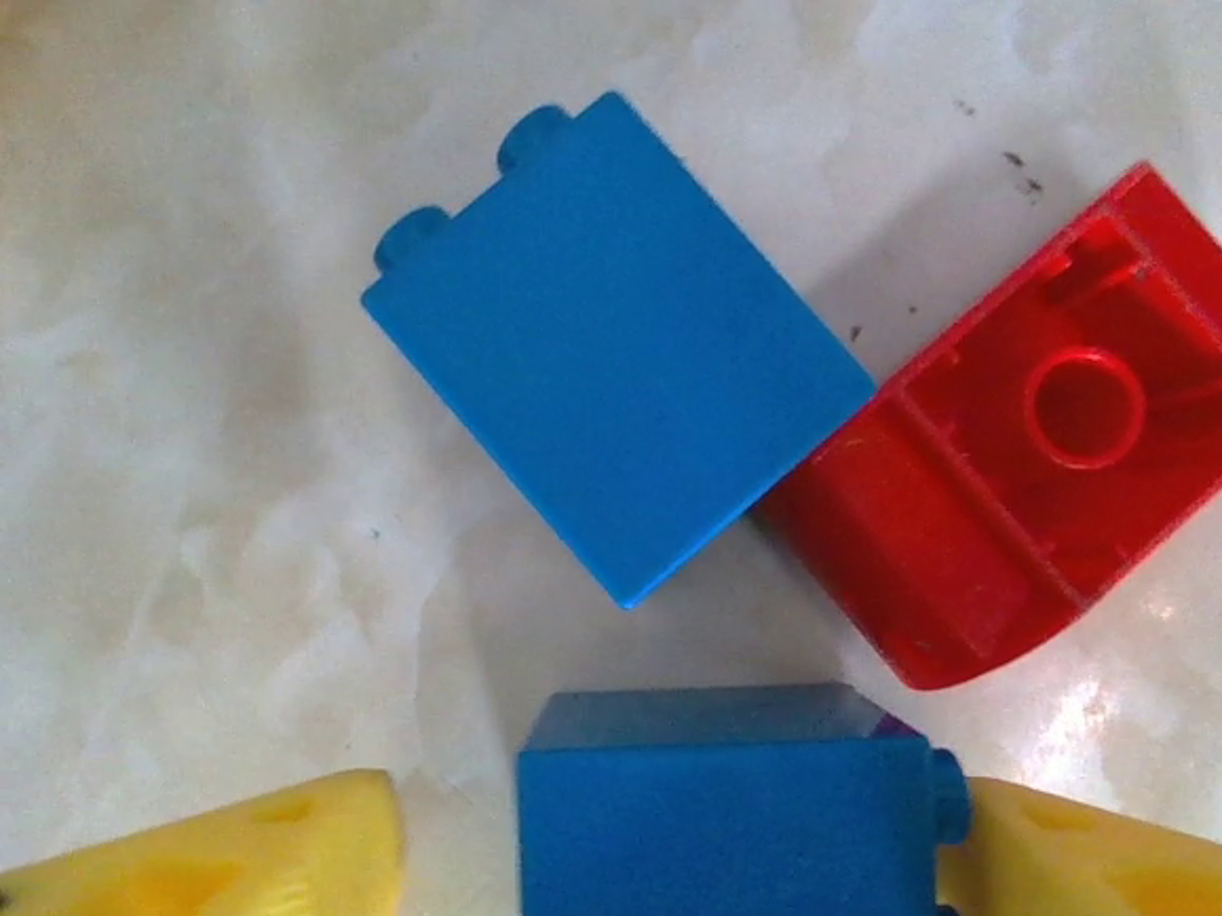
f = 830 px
Q1. If something is placed just right of the blue brick seen at (629, 359) in the picture, is it on the side of the blue brick seen at (629, 359) that faces the red lego seen at (1024, 463)?
A1. yes

Q2. To reach the blue brick seen at (629, 359) starting at the red lego seen at (1024, 463), which would be the wrong way to move in the image, right or left?
A2. right

